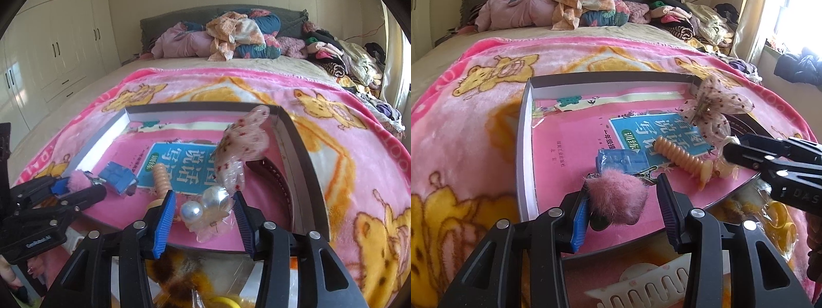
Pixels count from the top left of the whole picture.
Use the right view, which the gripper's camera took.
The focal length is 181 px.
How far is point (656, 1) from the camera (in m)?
1.369
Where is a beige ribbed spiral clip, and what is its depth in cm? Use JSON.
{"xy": [680, 158], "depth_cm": 17.5}
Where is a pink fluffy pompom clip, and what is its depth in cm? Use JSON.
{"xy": [618, 199], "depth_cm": 9.0}
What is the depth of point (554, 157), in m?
0.168
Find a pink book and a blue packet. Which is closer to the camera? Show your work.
Pink book: pixel (573, 148), depth ≈ 18.1 cm
Blue packet: pixel (620, 160), depth ≈ 14.6 cm
Depths: 14.6 < 18.1
Closer to the camera: blue packet
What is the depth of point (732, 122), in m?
0.250
